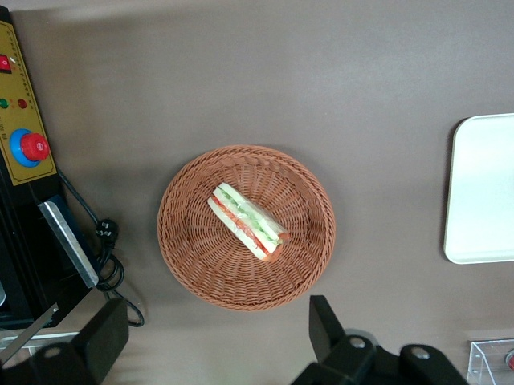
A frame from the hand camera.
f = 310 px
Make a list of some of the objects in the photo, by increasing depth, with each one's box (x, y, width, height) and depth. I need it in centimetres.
1. sandwich: [208, 183, 82, 78]; 44.9 cm
2. black yellow control box: [0, 6, 89, 323]; 45.4 cm
3. white plastic tray: [444, 114, 70, 150]; 55.8 cm
4. brown wicker basket: [157, 145, 179, 166]; 56.9 cm
5. clear plastic box: [467, 339, 47, 46]; 63.5 cm

